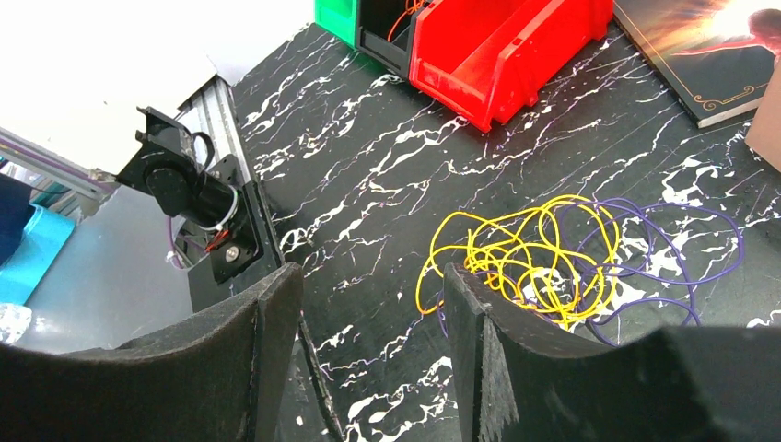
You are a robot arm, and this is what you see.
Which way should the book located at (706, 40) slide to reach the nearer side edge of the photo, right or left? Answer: right
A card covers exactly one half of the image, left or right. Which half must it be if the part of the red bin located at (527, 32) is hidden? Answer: right
